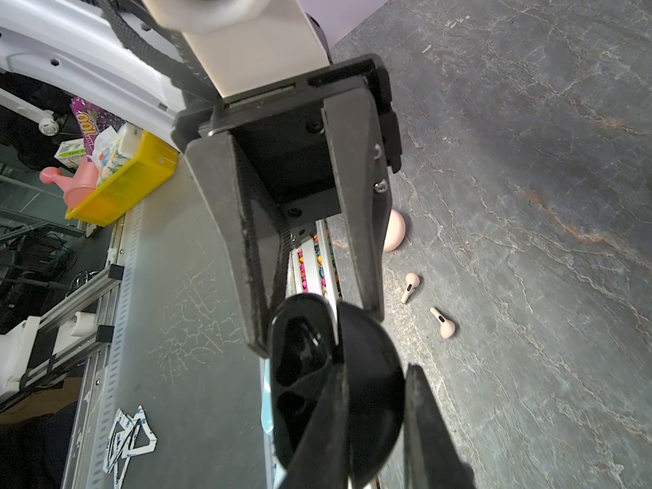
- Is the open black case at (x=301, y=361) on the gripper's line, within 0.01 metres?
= no
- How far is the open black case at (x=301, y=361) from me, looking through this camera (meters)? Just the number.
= 0.097
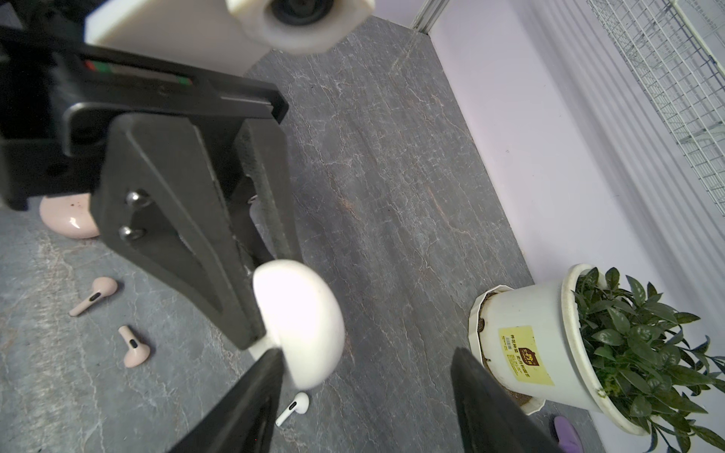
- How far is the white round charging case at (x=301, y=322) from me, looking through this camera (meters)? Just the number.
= 0.082
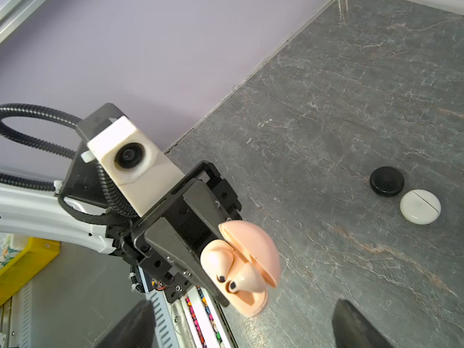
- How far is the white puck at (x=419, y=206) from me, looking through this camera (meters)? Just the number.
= 0.363
